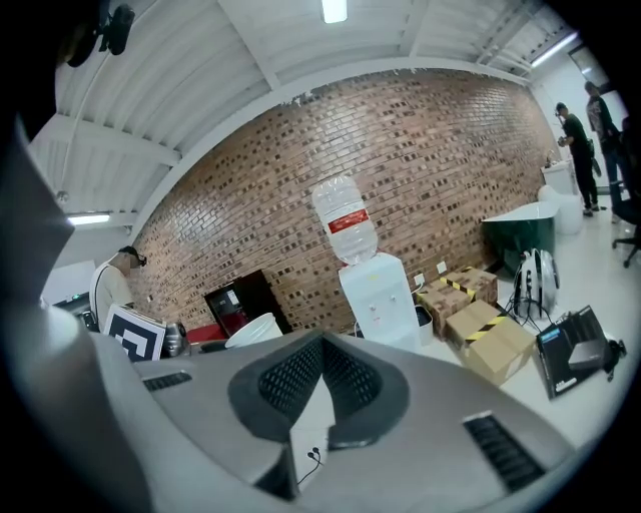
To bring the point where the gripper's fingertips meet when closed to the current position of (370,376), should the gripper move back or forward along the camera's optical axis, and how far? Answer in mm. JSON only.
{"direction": "back", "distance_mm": 48}

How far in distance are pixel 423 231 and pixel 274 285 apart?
4.492 feet

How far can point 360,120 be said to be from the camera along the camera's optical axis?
0.99 m

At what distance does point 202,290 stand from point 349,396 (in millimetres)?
2004

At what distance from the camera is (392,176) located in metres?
1.06

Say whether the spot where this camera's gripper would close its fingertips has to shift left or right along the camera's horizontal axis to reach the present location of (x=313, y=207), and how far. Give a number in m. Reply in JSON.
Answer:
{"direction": "left", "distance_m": 0.066}

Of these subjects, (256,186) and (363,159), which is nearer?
(363,159)

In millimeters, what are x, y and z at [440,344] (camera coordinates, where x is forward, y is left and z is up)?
(845, -853, -640)

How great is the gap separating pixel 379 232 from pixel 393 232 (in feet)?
0.38

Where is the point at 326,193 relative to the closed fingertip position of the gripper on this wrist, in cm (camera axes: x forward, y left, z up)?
(55.0, -2.0, 33.7)

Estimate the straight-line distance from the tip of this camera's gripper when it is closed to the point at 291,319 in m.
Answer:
1.41

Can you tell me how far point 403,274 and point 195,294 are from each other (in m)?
2.13

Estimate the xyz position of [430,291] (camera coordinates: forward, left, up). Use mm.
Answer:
(1064, -870, -282)

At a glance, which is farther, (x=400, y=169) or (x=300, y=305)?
(x=300, y=305)

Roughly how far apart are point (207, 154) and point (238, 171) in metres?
0.52

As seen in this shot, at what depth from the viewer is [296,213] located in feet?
3.91

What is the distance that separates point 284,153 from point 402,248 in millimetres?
1259

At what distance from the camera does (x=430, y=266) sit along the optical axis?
45.39 inches

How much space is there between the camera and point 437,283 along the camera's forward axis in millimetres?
1113

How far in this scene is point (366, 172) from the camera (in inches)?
42.47

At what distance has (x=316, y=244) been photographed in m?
1.22

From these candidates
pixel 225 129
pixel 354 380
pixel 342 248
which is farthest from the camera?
pixel 225 129

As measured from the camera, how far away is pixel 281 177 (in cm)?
114.9

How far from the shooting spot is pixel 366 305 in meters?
0.66

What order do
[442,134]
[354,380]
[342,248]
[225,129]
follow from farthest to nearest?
[225,129], [442,134], [342,248], [354,380]

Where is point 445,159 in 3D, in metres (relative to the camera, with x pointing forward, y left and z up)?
(0.965, -1.061, 0.841)

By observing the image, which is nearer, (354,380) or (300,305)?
(354,380)
